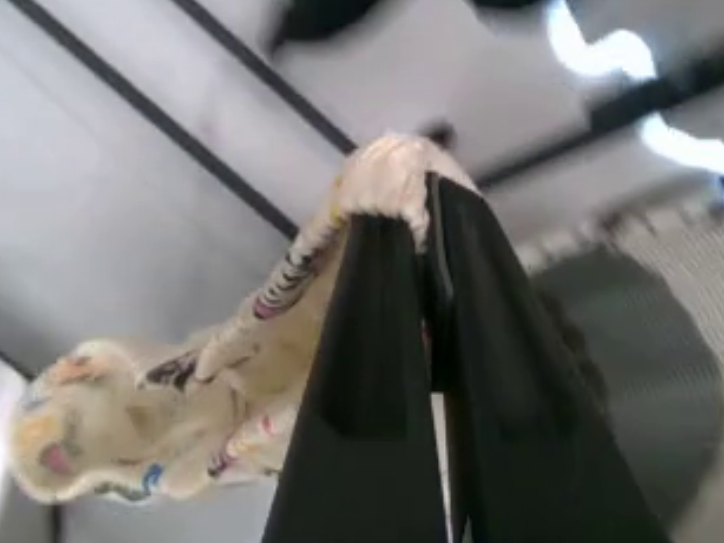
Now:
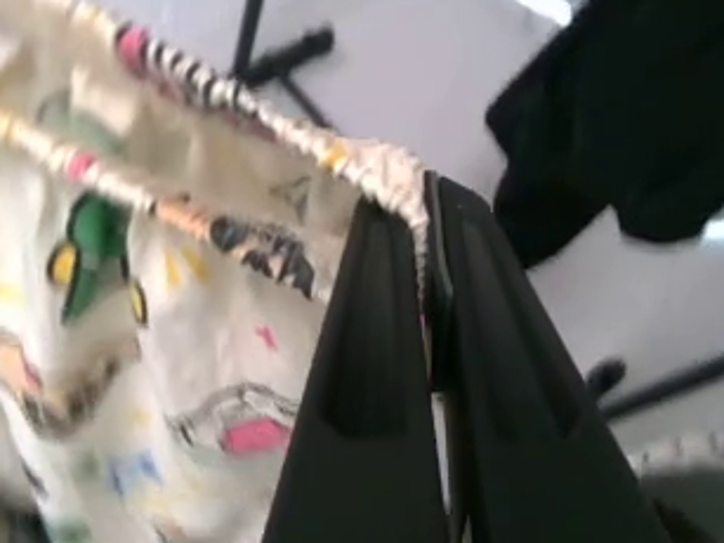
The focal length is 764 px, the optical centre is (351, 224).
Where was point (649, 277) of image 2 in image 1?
[467, 26]
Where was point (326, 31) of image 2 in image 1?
out of view
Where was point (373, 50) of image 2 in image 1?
out of view
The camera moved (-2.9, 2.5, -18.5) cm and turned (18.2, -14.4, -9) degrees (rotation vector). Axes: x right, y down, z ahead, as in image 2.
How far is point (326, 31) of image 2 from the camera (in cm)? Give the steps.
Match in image 1: out of view, so can't triangulate
Depth ~ 129.5 cm
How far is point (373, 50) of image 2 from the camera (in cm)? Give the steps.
Match in image 1: out of view, so can't triangulate
Depth ~ 133.6 cm
